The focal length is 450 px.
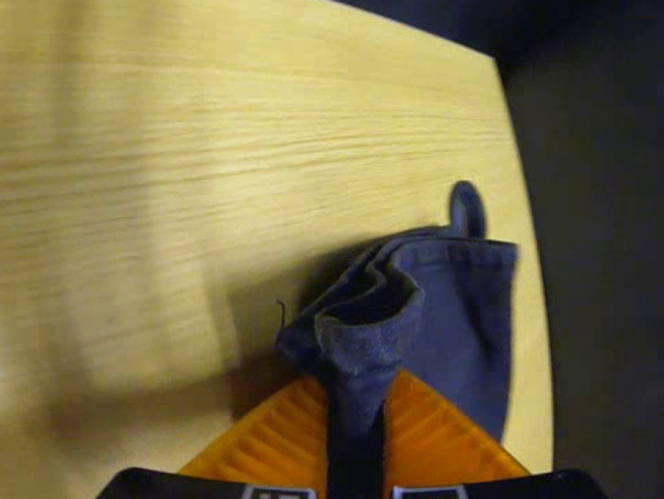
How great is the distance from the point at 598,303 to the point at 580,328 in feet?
0.117

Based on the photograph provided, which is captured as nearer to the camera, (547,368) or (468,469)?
(468,469)

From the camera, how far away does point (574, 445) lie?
0.396 meters

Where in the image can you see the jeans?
(439, 308)

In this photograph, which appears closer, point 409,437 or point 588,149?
point 409,437

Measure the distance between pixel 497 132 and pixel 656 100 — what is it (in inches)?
5.62

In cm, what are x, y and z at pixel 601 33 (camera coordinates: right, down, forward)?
(22.5, -19.8, 27.7)

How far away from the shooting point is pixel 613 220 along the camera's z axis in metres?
0.322

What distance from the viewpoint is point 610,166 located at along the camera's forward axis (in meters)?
0.311

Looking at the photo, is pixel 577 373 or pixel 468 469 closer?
pixel 468 469

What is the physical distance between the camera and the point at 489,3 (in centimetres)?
34.4

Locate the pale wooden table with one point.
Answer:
[39,170]

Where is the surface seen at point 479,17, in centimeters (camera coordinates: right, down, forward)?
(14.2, -25.3, 35.6)

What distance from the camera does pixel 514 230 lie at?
13.74 inches

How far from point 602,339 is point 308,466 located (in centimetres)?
36.7

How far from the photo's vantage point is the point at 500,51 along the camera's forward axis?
1.164 feet

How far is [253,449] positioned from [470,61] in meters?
0.349

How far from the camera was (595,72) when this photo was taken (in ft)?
0.967

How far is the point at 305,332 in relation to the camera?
0.146m
